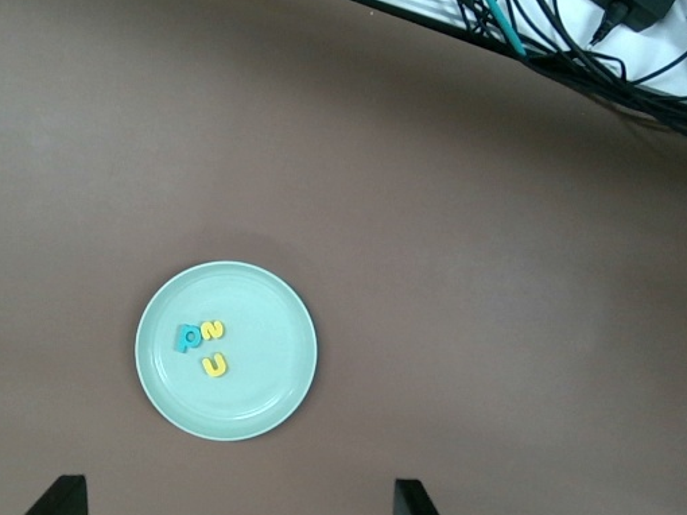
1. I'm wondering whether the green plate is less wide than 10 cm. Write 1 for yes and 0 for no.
0
